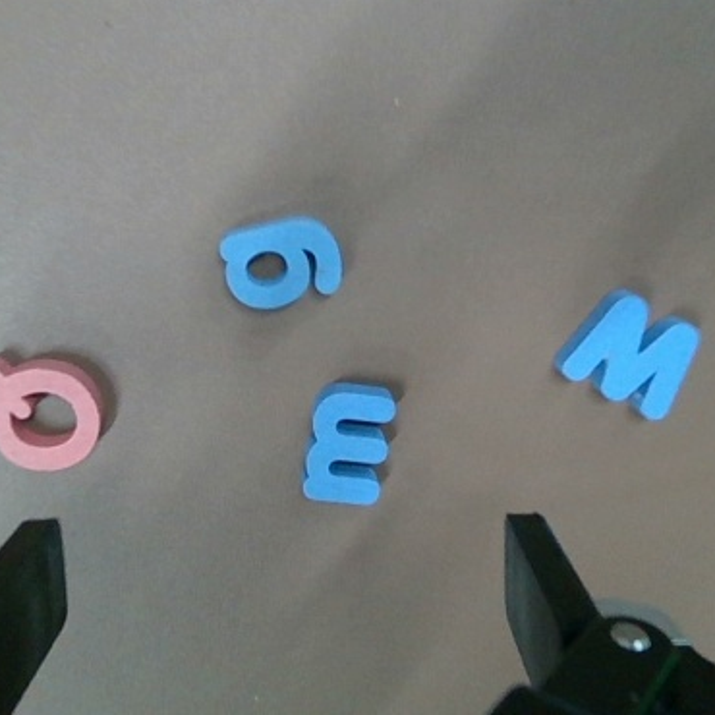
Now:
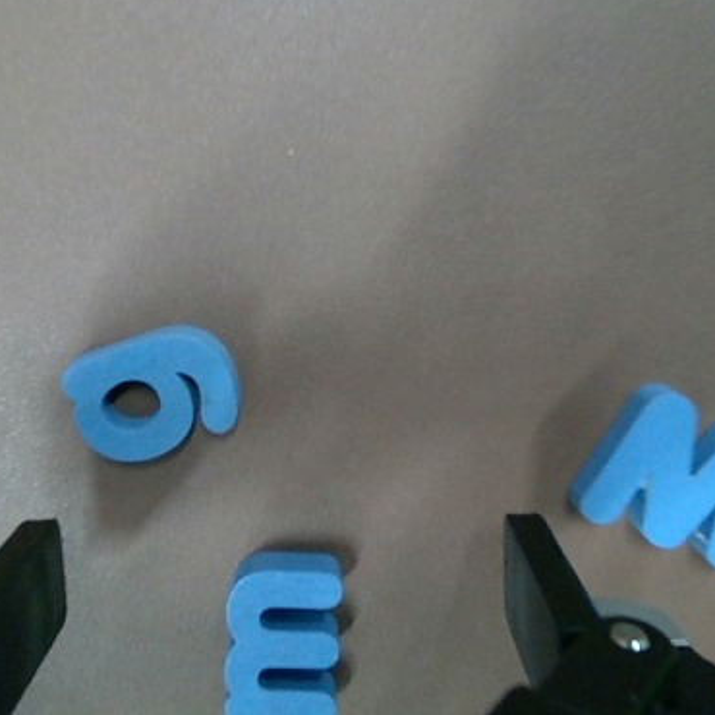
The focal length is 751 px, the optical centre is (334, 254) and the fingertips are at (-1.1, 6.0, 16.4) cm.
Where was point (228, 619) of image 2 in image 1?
[314, 424]
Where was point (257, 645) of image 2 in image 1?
[331, 444]
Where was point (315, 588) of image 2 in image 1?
[377, 407]
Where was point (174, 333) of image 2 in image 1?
[303, 221]
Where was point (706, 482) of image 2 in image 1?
[647, 358]
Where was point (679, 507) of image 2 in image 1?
[627, 374]
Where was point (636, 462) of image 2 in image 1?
[603, 342]
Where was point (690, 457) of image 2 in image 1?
[639, 341]
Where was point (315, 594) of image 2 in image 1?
[376, 411]
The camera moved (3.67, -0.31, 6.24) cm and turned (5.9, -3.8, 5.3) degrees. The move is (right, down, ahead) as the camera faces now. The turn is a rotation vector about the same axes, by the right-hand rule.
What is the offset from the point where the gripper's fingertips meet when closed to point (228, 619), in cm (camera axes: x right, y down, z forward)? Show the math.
Same point in image 1: (314, 424)
Lens distortion: small
With the camera's turn undone = (314, 424) rotated by (-5.9, 3.8, -5.3) degrees = (384, 507)
Parallax in x = 384 - 228 = 156 px
Pixels from centre = 384 - 334 = 50 px
Depth = (focal length * move right - pixels from centre * move ahead) / parallax = (751 * 3.67 - 50 * 6.24) / 156 = (2756.17 - 312) / 156 = 2444.17 / 156 = 15.7 cm
Right of the camera = (x - centre x) * depth / focal length = (228 - 334) * 15.7 / 751 = -2.2 cm
Down from the camera = (y - centre y) * depth / focal length = (619 - 254) * 15.7 / 751 = 7.6 cm
From the fingertips = (right, down, depth) - fingertips = (-2.2, 7.6, 15.7) - (-1.1, 6.0, 16.4) = (-1.1, 1.6, -0.7) cm
Between the fingers? maybe
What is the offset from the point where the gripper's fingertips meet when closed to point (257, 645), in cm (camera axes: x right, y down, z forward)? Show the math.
Same point in image 1: (331, 444)
Lens distortion: small
With the camera's turn undone = (331, 444) rotated by (-5.9, 3.8, -5.3) degrees = (403, 526)
Parallax in x = 403 - 257 = 146 px
Pixels from centre = 403 - 334 = 69 px
Depth = (focal length * move right - pixels from centre * move ahead) / parallax = (751 * 3.67 - 69 * 6.24) / 146 = (2756.17 - 430.56) / 146 = 2325.61 / 146 = 15.9 cm
Right of the camera = (x - centre x) * depth / focal length = (257 - 334) * 15.9 / 751 = -1.6 cm
Down from the camera = (y - centre y) * depth / focal length = (645 - 254) * 15.9 / 751 = 8.3 cm
From the fingertips = (right, down, depth) - fingertips = (-1.6, 8.3, 15.9) - (-1.1, 6.0, 16.4) = (-0.5, 2.3, -0.5) cm
Between the fingers? no
